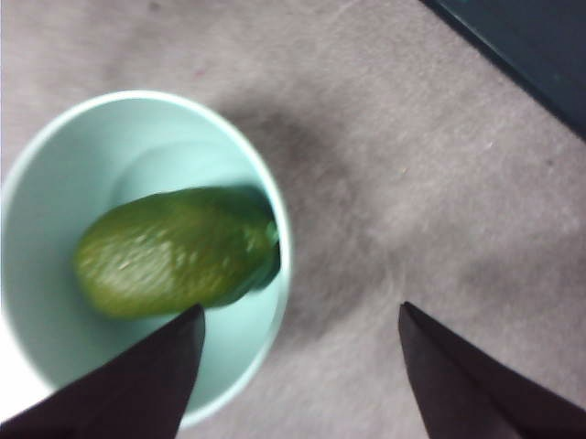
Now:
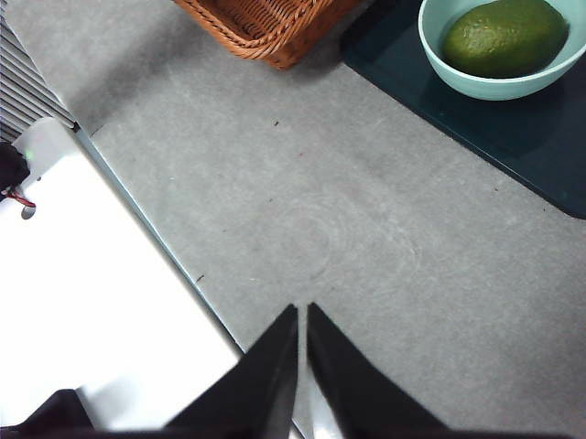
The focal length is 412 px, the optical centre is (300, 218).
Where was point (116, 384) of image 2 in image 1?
out of view
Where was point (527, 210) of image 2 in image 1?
out of view
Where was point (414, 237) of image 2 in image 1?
[394, 245]
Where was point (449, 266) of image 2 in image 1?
[450, 301]
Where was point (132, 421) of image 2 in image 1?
out of view
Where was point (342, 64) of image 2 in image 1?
out of view
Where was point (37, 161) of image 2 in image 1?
out of view
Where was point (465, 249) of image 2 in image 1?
[482, 273]
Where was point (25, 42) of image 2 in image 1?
out of view
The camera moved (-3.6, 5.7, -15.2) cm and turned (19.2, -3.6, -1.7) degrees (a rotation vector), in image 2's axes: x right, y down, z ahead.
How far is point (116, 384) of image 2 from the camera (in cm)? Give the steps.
In image 1: out of view, so can't triangulate
Depth by eye ~ 34.4 cm
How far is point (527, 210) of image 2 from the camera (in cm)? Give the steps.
In image 1: out of view, so can't triangulate
Depth by eye ~ 29.8 cm
